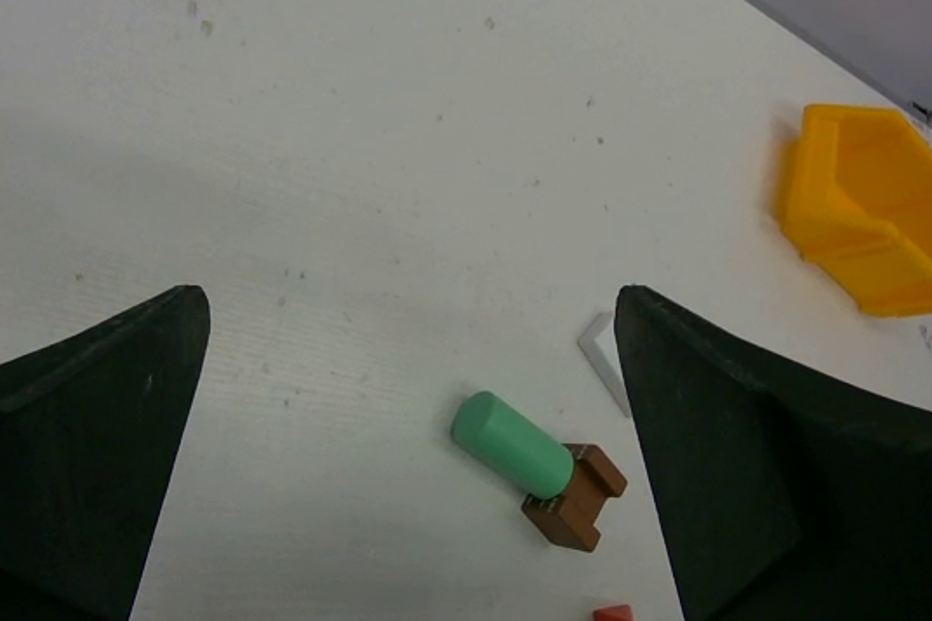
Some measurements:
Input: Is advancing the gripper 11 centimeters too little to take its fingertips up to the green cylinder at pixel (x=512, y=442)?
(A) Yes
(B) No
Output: (B)
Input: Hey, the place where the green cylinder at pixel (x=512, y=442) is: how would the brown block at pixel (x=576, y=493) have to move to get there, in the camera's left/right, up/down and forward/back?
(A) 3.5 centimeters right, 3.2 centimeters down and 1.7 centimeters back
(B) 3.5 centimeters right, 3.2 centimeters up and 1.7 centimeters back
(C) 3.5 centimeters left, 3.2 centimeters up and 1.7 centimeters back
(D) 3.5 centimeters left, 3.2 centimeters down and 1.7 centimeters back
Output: (C)
